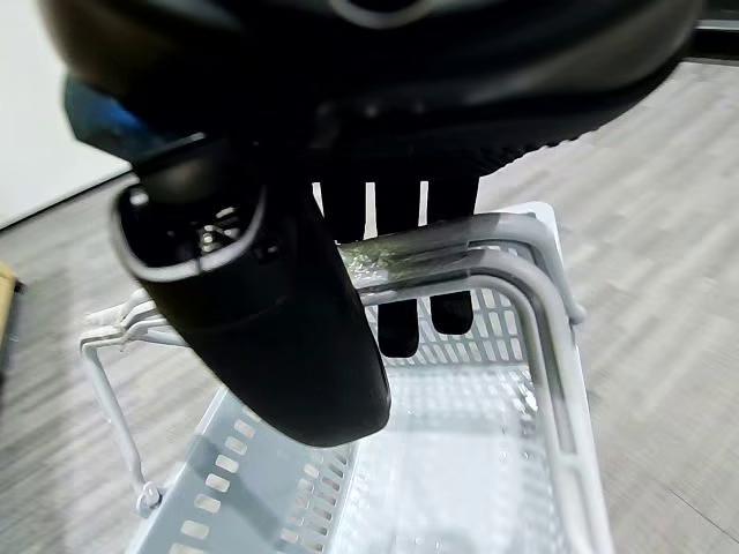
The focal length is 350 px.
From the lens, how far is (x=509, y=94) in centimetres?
4.9

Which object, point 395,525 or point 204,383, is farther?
point 204,383

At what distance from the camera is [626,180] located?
1126 millimetres

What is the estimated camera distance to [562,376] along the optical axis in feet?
0.295

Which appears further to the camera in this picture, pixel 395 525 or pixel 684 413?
pixel 684 413

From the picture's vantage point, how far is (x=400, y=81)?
4.8cm

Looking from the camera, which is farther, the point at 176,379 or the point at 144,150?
the point at 176,379

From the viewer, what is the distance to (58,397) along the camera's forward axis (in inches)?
42.92

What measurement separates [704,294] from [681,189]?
0.455 metres

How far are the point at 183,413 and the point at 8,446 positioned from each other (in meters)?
0.527

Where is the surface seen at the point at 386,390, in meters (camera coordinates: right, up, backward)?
(0.004, -0.026, -0.087)

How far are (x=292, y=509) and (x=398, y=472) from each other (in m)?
0.098

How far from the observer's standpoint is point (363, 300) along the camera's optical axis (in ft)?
0.306

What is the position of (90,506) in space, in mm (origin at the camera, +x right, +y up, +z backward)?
(-630, -496, -779)

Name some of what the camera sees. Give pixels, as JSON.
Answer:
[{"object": "handle", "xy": [462, 248]}]

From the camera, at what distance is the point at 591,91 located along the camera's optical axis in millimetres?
51

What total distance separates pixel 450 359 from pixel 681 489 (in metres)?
0.458

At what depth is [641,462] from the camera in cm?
54.6
